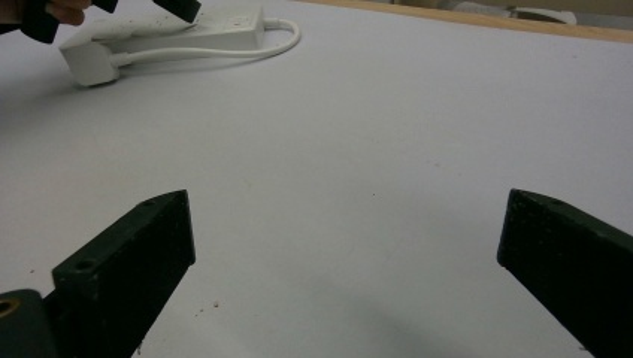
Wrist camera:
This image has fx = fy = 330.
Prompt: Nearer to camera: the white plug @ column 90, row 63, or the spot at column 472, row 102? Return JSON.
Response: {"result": "spot at column 472, row 102"}

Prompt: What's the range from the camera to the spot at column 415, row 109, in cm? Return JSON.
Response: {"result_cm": 24.6}

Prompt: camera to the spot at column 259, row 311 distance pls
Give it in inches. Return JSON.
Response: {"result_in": 5.7}

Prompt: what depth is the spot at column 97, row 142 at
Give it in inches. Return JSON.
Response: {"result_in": 9.9}

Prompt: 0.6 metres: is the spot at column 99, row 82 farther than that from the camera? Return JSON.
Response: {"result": false}

